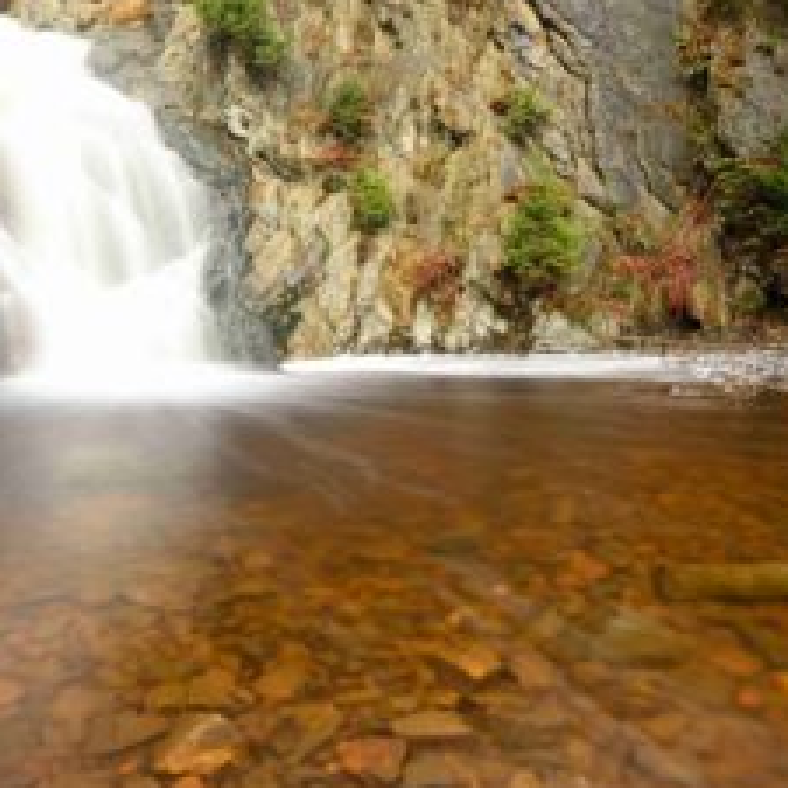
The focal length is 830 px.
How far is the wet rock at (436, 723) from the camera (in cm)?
222.7
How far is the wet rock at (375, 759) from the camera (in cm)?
209.2
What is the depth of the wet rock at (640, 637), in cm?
264.9
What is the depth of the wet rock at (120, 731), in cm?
220.3
